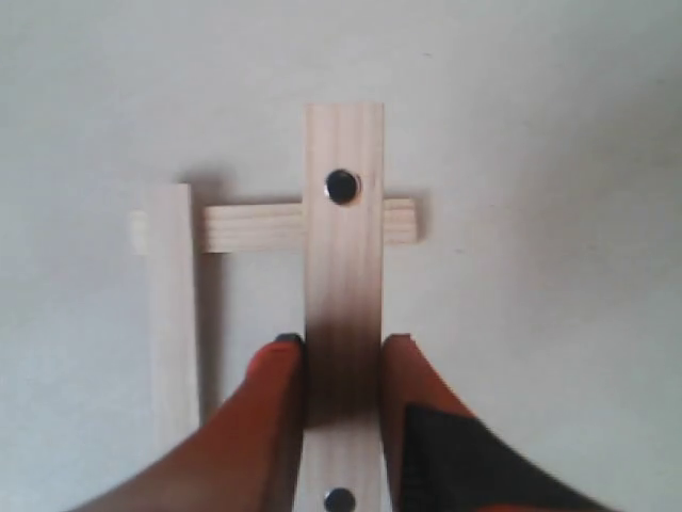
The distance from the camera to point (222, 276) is 19.9 centimeters.
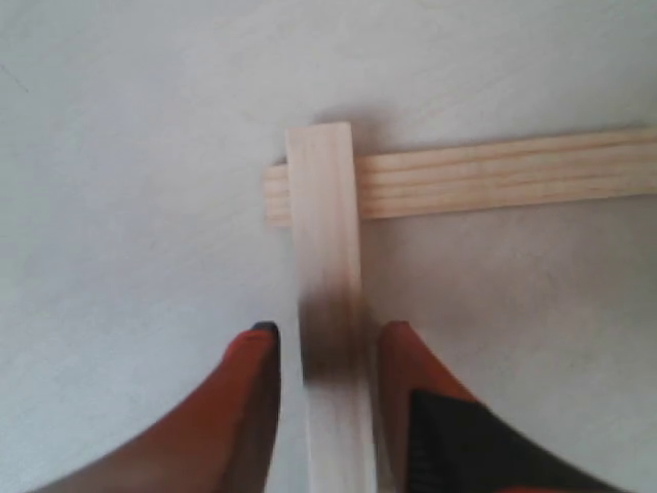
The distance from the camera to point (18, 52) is 14.9 centimeters.
